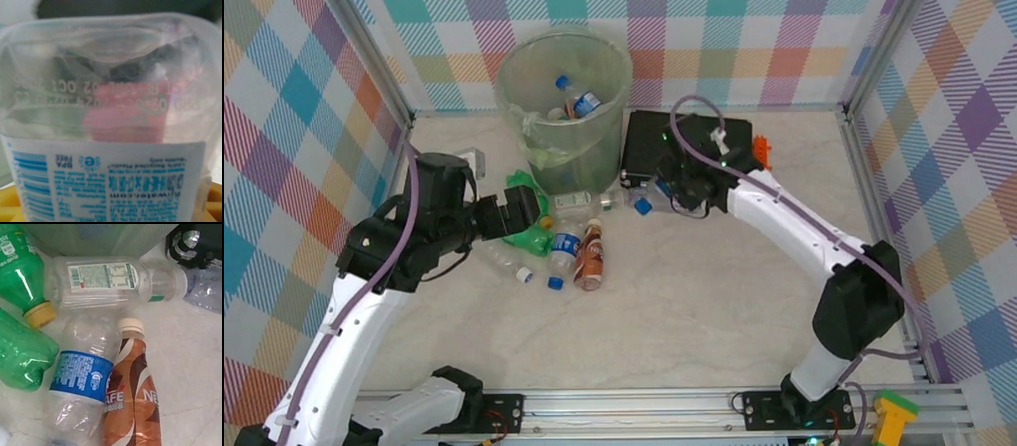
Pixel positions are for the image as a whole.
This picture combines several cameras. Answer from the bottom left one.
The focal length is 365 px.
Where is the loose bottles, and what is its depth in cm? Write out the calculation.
Pixel: (129, 404)
Endpoints: (107, 393), (156, 392)
Size in the image = √((156 − 107)² + (393 − 392)²) = 49 px
True size ≈ 5.1 cm
Distance from the camera = focal length × true size / size in the image = 365 × 5.1 / 49 = 38.0 cm
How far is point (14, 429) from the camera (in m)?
0.367
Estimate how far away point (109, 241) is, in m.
0.377
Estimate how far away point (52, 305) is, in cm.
37.6
